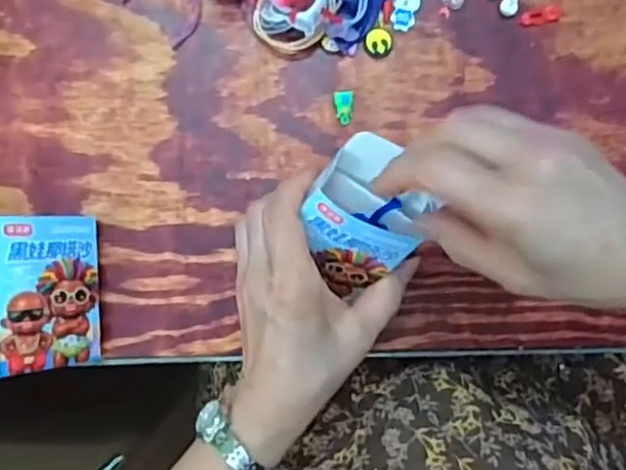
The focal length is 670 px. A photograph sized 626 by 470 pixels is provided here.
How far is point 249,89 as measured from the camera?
1.506 feet

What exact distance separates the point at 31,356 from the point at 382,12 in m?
0.316

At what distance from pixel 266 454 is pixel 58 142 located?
24.8cm

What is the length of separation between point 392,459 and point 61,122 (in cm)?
30.4

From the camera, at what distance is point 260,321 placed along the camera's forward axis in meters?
0.364

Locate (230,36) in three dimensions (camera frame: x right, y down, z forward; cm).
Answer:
(-5.6, -13.6, 45.9)

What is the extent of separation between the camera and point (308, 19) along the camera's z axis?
432 millimetres

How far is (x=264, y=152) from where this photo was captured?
45.7cm

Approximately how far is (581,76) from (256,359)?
0.990 ft

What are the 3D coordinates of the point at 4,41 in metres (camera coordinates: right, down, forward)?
(-0.203, -0.128, 0.452)

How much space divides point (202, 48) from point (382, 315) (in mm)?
221

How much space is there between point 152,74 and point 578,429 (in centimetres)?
37.0

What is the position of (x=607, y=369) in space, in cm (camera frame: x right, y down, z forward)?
(22.1, 10.1, 49.1)

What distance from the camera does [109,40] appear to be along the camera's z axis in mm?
455

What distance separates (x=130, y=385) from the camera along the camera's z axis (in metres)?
0.655

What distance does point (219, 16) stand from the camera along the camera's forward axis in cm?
45.9

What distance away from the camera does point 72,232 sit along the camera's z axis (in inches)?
16.58

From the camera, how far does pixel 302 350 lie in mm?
354
